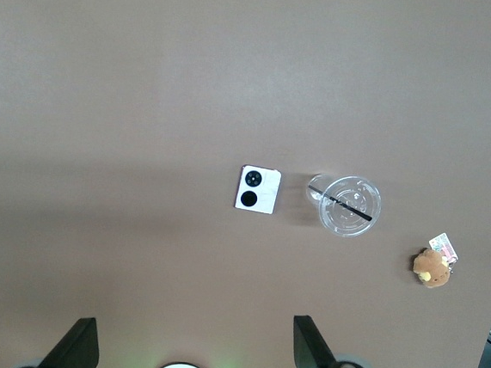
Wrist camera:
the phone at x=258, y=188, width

7.7 centimetres

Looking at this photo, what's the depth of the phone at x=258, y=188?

64.3 centimetres

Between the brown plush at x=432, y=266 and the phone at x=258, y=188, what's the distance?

39.1 centimetres

